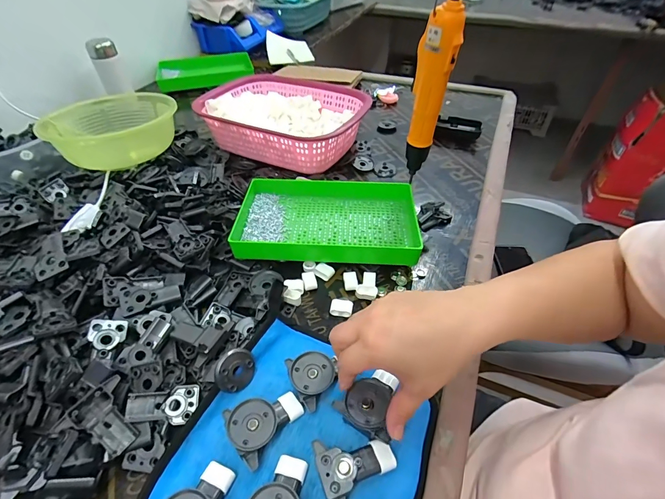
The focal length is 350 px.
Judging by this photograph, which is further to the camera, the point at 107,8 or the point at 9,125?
the point at 107,8

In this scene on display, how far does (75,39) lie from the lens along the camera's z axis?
4.081ft

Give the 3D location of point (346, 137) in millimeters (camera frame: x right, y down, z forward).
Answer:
(26, -200, 623)

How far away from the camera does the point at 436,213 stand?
52.5 centimetres

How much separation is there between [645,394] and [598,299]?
0.332 ft

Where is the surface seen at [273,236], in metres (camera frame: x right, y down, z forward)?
(-0.080, -0.017, 0.472)

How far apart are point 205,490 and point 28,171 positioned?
2.041ft

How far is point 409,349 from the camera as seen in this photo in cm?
26.7

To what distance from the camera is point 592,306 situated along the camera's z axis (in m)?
0.309

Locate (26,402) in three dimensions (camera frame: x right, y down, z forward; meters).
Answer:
(-0.263, 0.132, 0.300)

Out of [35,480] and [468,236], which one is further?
[468,236]

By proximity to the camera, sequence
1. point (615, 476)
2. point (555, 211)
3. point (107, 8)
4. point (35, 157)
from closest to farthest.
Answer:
point (615, 476)
point (35, 157)
point (555, 211)
point (107, 8)

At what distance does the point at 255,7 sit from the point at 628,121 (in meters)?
1.410

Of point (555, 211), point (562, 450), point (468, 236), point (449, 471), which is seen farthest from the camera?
point (555, 211)

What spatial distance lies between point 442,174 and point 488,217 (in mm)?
137

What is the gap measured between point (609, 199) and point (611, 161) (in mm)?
176

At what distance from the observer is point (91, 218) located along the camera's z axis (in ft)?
1.456

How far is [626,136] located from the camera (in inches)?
51.13

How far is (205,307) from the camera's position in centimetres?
42.5

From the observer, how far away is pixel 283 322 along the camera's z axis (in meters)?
0.390

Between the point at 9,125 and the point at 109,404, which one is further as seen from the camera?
the point at 9,125

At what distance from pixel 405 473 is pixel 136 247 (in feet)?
1.171

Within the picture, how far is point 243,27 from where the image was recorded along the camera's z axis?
3.379 ft
